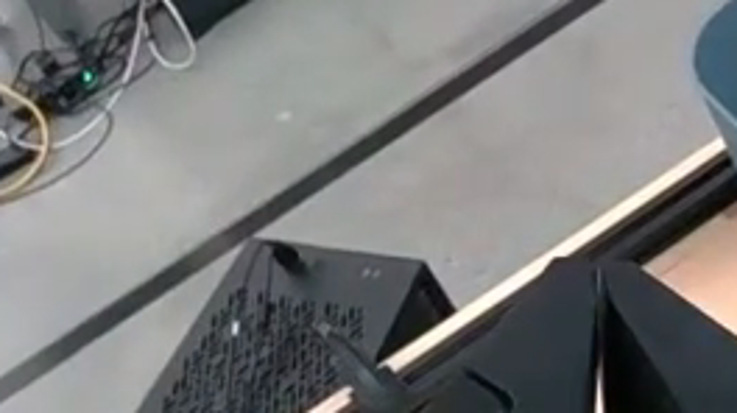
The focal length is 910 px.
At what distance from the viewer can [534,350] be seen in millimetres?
79

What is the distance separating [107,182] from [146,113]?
0.778 ft

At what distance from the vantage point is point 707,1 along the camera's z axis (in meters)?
1.788

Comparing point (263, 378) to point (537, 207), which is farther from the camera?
point (537, 207)

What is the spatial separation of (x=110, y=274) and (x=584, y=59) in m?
1.135

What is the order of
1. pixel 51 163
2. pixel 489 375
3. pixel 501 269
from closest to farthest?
pixel 489 375, pixel 501 269, pixel 51 163

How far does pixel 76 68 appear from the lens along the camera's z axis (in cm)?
270.4

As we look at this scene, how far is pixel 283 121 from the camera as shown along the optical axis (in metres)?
2.185

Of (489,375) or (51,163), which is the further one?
(51,163)

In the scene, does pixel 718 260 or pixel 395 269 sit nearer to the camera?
pixel 718 260

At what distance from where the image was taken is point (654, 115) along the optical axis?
5.448 feet

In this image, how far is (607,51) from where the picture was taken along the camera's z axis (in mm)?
1834

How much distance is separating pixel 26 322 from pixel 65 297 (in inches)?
3.77

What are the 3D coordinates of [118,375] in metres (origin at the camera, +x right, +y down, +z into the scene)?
(-0.474, 0.324, 1.877)

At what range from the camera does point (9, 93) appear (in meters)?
2.665

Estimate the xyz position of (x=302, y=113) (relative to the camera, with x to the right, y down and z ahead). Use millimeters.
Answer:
(-146, -224, 2176)

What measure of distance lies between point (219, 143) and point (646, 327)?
7.206 feet

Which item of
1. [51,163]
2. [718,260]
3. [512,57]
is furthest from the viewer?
[51,163]

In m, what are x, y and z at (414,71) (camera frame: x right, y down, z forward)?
(0.111, -0.313, 2.078)

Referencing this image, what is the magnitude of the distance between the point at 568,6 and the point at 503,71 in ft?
0.740

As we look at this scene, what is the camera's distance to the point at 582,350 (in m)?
0.079

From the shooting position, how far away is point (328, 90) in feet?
7.154

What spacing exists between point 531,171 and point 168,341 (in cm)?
78.9
